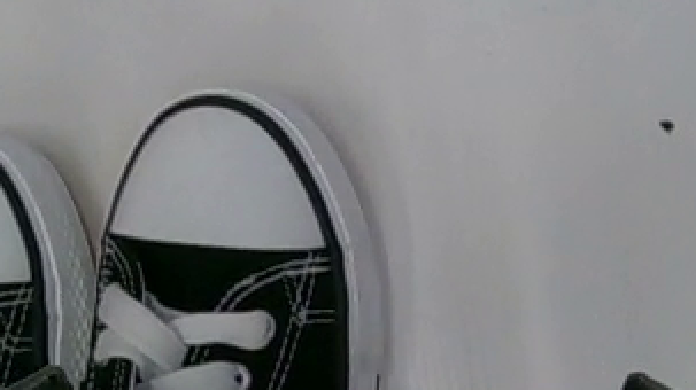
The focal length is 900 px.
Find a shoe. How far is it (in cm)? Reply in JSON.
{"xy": [233, 377], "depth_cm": 25.4}
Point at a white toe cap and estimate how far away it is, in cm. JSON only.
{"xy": [212, 182], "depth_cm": 26.7}
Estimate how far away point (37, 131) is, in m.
0.331
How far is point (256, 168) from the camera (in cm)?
26.7
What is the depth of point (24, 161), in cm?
29.3
